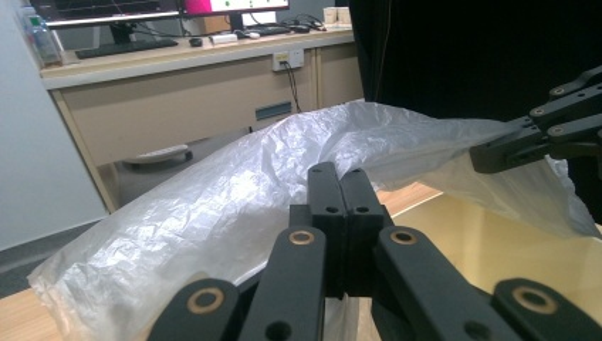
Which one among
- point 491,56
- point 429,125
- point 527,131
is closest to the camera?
point 429,125

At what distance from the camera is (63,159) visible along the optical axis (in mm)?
1239

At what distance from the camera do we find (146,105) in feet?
4.369

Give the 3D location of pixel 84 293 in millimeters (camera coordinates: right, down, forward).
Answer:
(-79, 45, 111)

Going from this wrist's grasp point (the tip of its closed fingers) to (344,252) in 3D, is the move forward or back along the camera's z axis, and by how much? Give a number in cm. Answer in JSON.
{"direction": "back", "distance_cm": 3.1}

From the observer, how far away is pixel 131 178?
1.831m

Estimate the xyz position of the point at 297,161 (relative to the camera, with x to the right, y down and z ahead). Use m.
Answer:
(-0.002, -0.004, 0.144)

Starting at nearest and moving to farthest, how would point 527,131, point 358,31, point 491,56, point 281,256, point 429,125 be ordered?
point 281,256, point 429,125, point 527,131, point 491,56, point 358,31

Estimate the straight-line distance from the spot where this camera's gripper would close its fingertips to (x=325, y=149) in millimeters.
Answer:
35

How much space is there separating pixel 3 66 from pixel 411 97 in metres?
1.654

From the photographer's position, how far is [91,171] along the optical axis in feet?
4.338

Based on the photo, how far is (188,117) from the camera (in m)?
1.444

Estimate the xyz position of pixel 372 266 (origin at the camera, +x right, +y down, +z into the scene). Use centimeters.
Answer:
(1.9, 2.5, 8.1)

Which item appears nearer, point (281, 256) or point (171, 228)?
point (281, 256)

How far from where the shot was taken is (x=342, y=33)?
5.270 ft

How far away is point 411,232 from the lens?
0.074 m

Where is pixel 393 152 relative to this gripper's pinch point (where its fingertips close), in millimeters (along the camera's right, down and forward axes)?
(33, -16, 27)

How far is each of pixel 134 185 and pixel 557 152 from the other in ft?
6.369

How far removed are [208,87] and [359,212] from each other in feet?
4.810

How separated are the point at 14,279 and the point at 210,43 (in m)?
1.280

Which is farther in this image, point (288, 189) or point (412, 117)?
point (412, 117)

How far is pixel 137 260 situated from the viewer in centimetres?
12.2

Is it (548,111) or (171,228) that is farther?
(548,111)

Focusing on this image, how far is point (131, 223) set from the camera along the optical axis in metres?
0.140

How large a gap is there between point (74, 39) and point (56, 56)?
557 mm

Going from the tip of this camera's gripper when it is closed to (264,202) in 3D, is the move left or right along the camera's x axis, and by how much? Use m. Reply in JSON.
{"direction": "left", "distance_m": 0.025}

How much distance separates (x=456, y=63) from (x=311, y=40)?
0.683m
